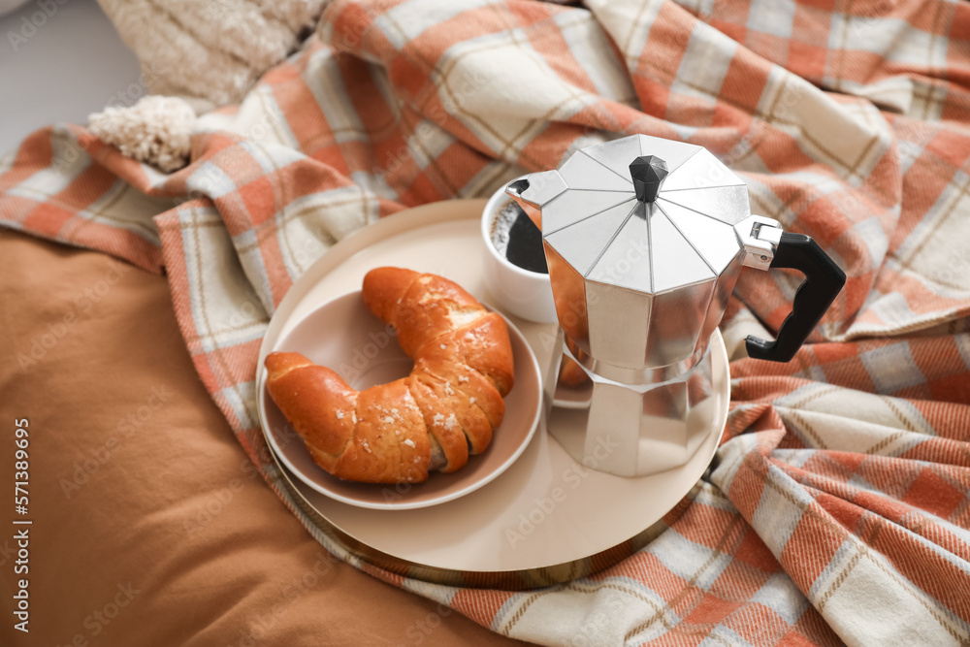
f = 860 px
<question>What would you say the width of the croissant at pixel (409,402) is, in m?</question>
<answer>roughly 0.123 meters</answer>
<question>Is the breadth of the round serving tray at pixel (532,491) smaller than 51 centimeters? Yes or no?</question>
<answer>Yes.</answer>
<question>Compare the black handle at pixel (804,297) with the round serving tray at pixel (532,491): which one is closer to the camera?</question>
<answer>The black handle, it seems.</answer>
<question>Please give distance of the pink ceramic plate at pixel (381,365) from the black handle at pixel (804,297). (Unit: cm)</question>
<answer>Somewhere around 26.8 centimeters.</answer>
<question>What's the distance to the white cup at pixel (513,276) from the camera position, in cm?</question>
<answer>About 54.9 centimeters from the camera.</answer>
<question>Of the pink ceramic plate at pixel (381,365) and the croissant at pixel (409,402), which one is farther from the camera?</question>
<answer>The farther one is the pink ceramic plate.</answer>
